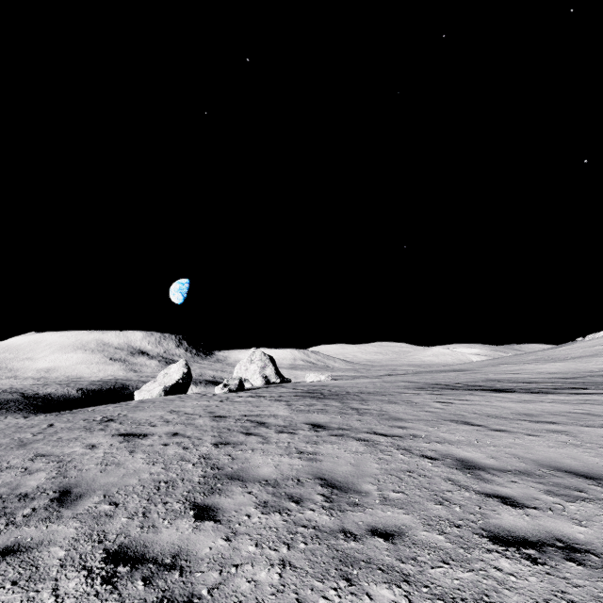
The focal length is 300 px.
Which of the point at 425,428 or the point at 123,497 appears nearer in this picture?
the point at 123,497

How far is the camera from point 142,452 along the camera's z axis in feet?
22.2

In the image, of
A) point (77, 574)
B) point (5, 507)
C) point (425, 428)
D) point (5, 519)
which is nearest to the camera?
point (77, 574)

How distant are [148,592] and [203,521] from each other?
1128 millimetres

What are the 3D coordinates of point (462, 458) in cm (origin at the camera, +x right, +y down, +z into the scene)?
(308, 300, 577)

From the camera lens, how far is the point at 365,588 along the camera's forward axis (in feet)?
8.80

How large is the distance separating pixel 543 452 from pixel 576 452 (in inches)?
24.4

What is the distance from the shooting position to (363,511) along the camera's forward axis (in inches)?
155

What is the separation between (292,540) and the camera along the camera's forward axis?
3.37 m

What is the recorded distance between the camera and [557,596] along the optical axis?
2549 millimetres

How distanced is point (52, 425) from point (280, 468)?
11.8 m

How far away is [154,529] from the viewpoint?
366 cm

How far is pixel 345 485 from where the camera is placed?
4703mm

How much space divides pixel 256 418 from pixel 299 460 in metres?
4.87

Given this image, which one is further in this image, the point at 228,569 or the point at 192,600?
the point at 228,569

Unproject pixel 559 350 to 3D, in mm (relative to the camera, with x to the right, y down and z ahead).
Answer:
(32158, 6173, 37625)

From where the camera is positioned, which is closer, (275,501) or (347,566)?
(347,566)

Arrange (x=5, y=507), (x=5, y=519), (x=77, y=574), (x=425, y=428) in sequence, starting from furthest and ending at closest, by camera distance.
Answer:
(x=425, y=428), (x=5, y=507), (x=5, y=519), (x=77, y=574)

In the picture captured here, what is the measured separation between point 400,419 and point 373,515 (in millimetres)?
5893

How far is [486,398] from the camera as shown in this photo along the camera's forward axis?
41.8 feet

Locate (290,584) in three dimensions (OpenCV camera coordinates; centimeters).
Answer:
(-10, 258, 274)

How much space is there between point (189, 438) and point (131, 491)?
3.20m

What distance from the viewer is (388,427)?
325 inches
